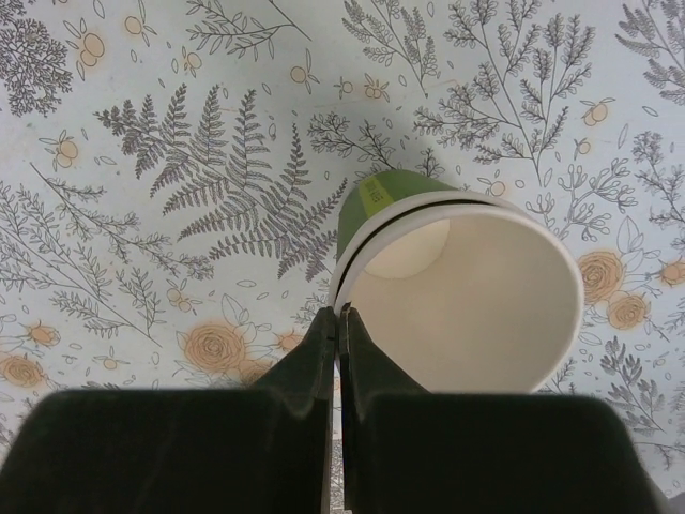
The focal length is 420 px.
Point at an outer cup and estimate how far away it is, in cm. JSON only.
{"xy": [486, 320], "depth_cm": 18.8}
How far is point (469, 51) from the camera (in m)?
0.227
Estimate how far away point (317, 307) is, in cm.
28.5
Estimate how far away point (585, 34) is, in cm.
22.5
